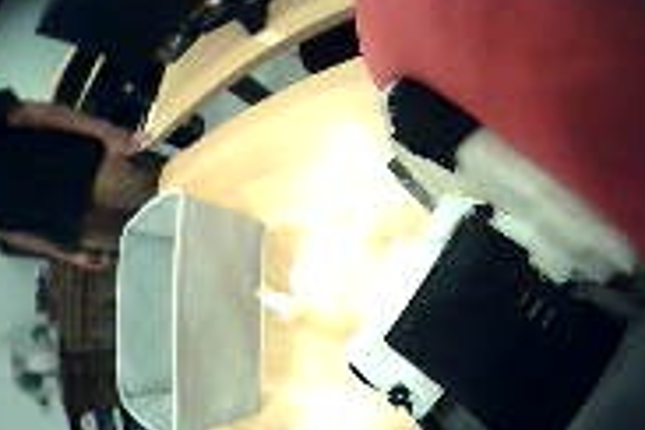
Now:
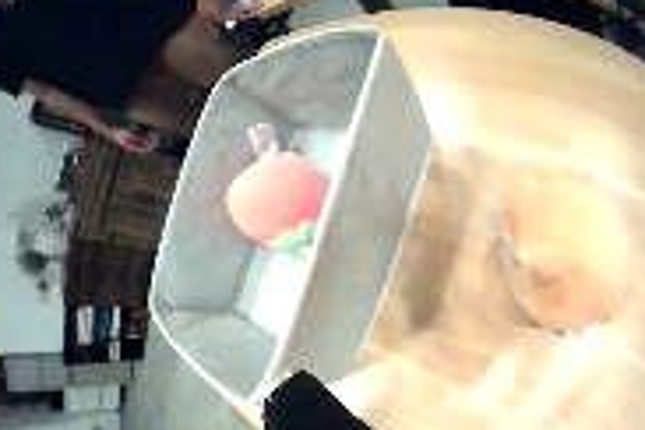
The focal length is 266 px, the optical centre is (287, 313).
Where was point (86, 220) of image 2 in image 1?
[69, 334]
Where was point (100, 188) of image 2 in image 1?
[75, 303]
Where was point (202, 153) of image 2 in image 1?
[127, 284]
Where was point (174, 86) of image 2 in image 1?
[110, 214]
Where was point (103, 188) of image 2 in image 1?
[78, 302]
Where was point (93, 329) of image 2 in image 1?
out of view
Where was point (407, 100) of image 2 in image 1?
[220, 223]
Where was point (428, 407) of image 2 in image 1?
[314, 420]
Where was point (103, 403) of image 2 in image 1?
out of view
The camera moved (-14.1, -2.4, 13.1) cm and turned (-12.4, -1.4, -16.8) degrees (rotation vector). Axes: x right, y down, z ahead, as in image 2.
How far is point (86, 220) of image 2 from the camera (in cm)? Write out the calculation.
In image 1: (69, 334)
Lens distortion: too large to triangulate
Depth ≈ 162.2 cm
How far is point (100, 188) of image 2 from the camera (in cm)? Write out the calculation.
In image 1: (75, 303)
Lens distortion: too large to triangulate
Depth ≈ 161.1 cm
